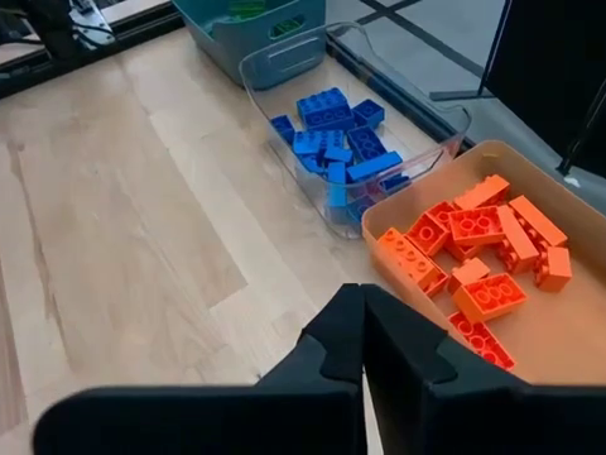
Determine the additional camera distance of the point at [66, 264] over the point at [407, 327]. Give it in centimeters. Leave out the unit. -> 41.0
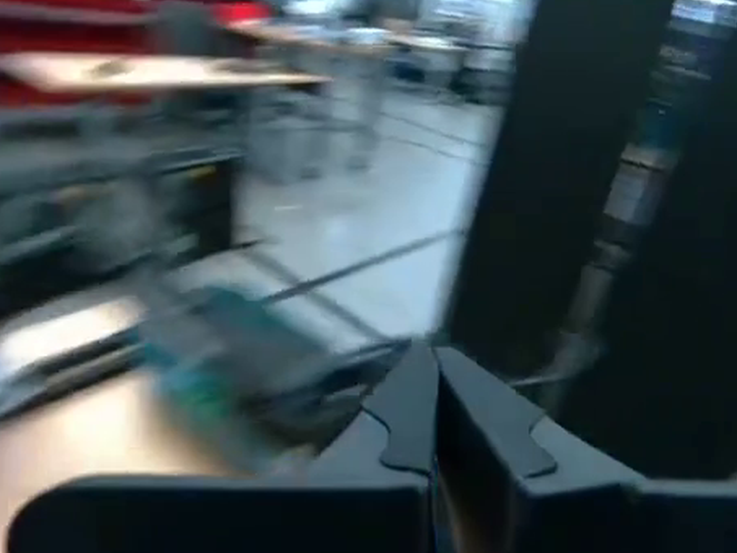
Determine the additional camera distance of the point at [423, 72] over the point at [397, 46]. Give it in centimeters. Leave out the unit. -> 111.7
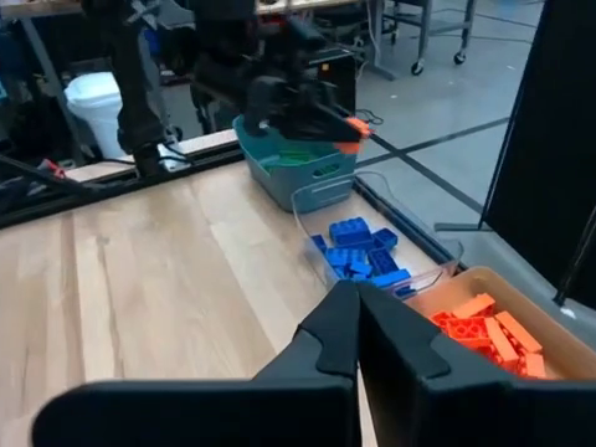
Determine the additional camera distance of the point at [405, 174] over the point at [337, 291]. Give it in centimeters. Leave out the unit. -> 230.3
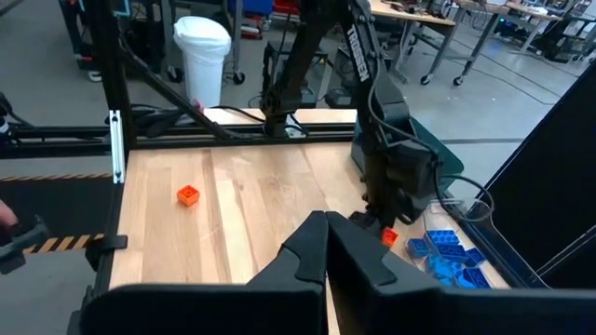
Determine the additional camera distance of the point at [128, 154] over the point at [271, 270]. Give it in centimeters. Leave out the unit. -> 61.6
